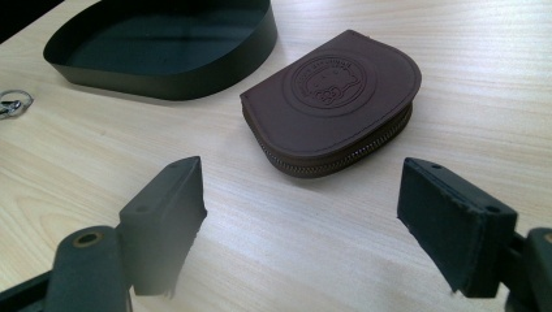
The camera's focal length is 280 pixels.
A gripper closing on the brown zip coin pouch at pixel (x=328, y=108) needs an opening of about 10.8 centimetres.
